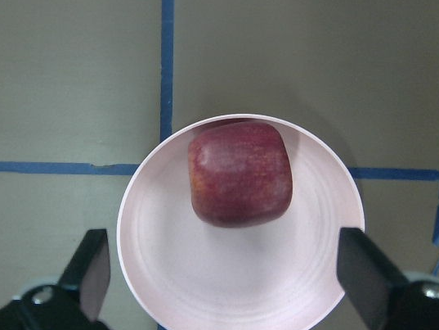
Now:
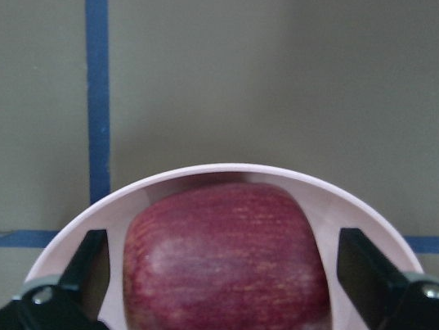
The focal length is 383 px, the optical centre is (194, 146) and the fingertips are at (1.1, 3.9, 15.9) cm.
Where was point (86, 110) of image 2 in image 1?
[159, 91]
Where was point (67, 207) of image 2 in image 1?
[147, 148]
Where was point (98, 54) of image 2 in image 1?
[167, 60]
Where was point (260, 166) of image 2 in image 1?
[258, 115]
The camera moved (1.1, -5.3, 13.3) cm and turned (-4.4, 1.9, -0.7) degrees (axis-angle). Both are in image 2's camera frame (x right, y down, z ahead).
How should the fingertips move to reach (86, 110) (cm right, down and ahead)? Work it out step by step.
In image 1: (159, 91)
Lens distortion: small
Corrected for the turn = (159, 91) rotated by (4.4, -1.9, 0.7) degrees = (146, 60)
Shift in x = 146 - 86 = 60 px
Pixels from centre = 146 - 194 = -48 px
Depth = (focal length * move right - pixels from centre * move ahead) / shift = (383 * 1.1 - (-48) * 13.3) / 60 = (421.3 - (-638.4)) / 60 = 1059.7 / 60 = 17.7 cm
Right of the camera = (x - centre x) * depth / focal length = (86 - 194) * 17.7 / 383 = -5.0 cm
Down from the camera = (y - centre y) * depth / focal length = (110 - 146) * 17.7 / 383 = -1.7 cm
Offset = (right, down, depth) - fingertips = (-5.0, -1.7, 17.7) - (1.1, 3.9, 15.9) = (-6.1, -5.6, 1.8) cm
Between the fingers? no
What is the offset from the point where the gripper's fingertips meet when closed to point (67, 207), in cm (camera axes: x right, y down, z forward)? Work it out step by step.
In image 1: (147, 148)
Lens distortion: small
Corrected for the turn = (147, 148) rotated by (4.4, -1.9, 0.7) degrees = (134, 118)
Shift in y = 118 - 207 = -89 px
Pixels from centre = 118 - 146 = -28 px
Depth = (focal length * move down - pixels from centre * move ahead) / shift = (383 * (-5.3) - (-28) * 13.3) / (-89) = (-2029.9 - (-372.4)) / (-89) = -1657.5 / (-89) = 18.6 cm
Right of the camera = (x - centre x) * depth / focal length = (67 - 194) * 18.6 / 383 = -6.2 cm
Down from the camera = (y - centre y) * depth / focal length = (207 - 146) * 18.6 / 383 = 3.0 cm
Offset = (right, down, depth) - fingertips = (-6.2, 3.0, 18.6) - (1.1, 3.9, 15.9) = (-7.3, -0.9, 2.7) cm
Between the fingers? no
